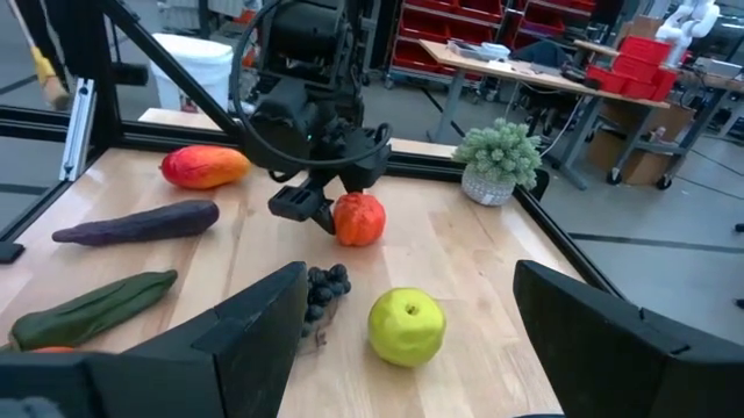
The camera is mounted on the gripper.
The horizontal and vertical correction to target the pepper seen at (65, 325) is 0.27 meters left and 0.14 meters down.
Projected onto the approach axis, the distance from the fingertips to the pepper comes to 0.16 meters.
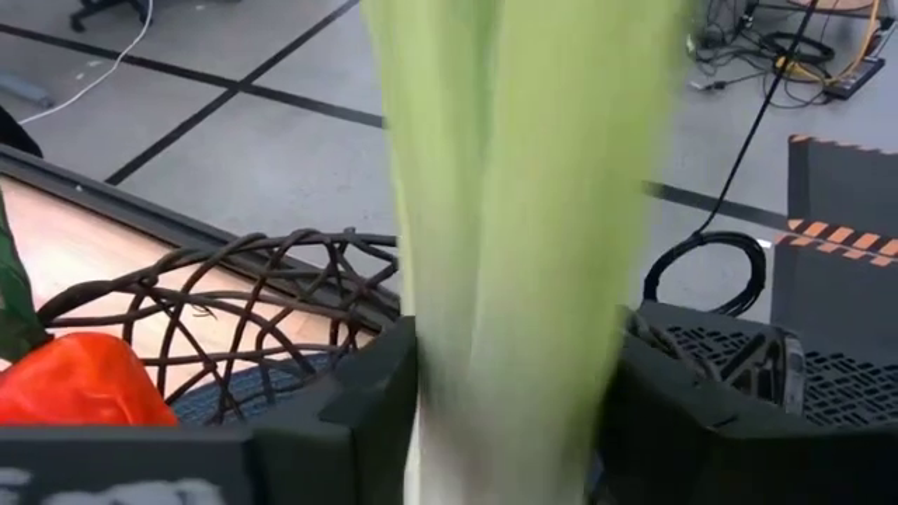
The horizontal and vertical correction to target the pepper seen at (79, 383) is 0.13 meters left and 0.03 meters down.
Projected onto the approach axis, the distance from the fingertips to the pepper seen at (79, 383) comes to 0.02 meters.
